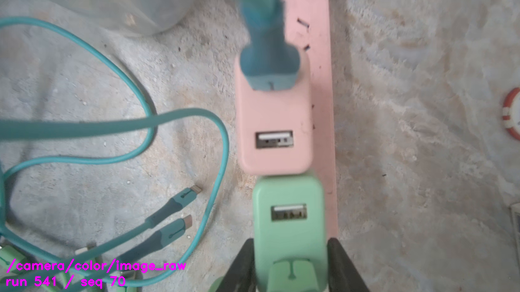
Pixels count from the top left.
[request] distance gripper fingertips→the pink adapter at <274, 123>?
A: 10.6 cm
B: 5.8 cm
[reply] B: 5.8 cm
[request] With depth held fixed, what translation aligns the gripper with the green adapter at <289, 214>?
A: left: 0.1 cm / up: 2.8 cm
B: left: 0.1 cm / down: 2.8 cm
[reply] A: left: 0.1 cm / up: 2.8 cm
